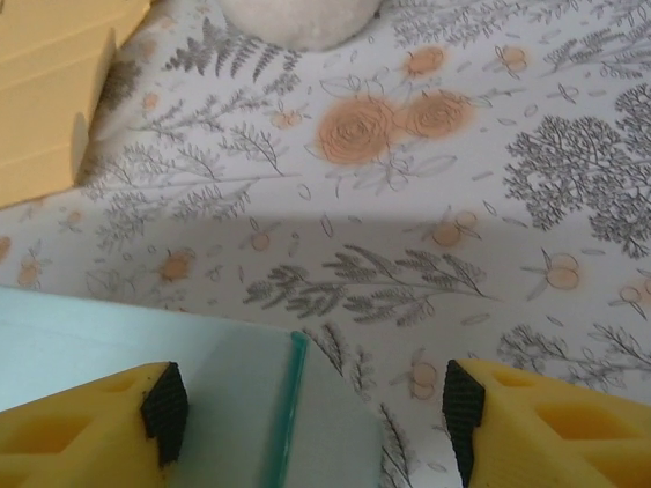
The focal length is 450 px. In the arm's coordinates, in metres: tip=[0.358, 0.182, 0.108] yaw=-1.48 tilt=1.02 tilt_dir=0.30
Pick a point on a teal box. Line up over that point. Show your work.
Teal box: at (276, 421)
Where the gripper would land: (332, 392)
Offset right in the image ≈ -0.008 m
Offset up in the image ≈ -0.007 m
Image right, in the arm's axes = (cos(yaw), sin(yaw)) = (cos(-1.48), sin(-1.48)) = (0.091, -0.996)
Image up, in the arm's axes = (-sin(yaw), cos(yaw)) = (0.996, 0.091)
Move = offset right × image right + offset up × image up = -0.008 × (0.091, -0.996) + (-0.007) × (0.996, 0.091) = (-0.008, 0.007) m
Target = tip + move = (0.358, 0.182) + (-0.008, 0.007) = (0.350, 0.189) m
Length of the move = √((-0.008)² + 0.007²) = 0.011 m
Lined up before the move (within 0.02 m)? 0.011 < 0.02, so yes
